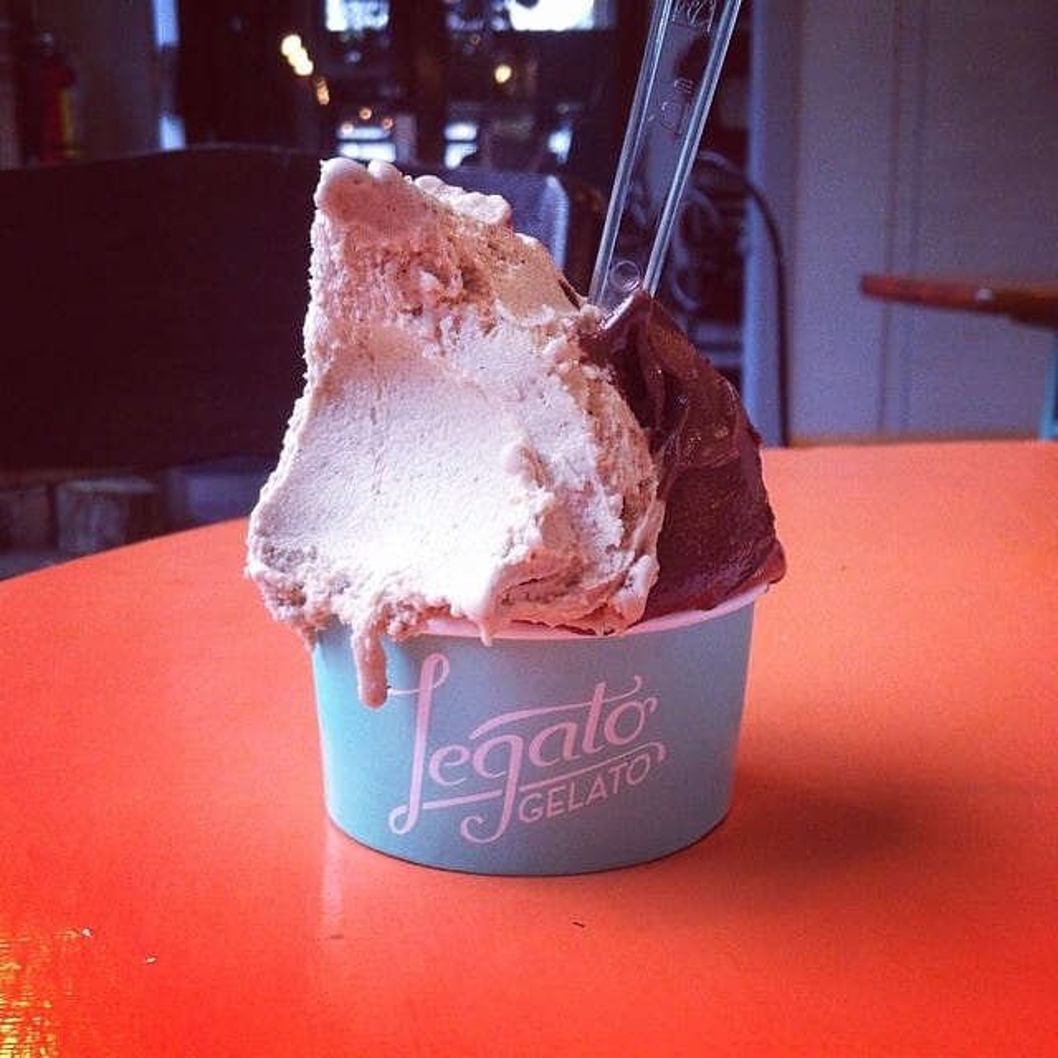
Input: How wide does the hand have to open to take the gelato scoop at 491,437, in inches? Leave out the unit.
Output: 3.7
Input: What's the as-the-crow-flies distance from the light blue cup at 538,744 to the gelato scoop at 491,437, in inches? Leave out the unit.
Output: 2.2
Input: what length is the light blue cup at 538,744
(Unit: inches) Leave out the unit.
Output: 2.9
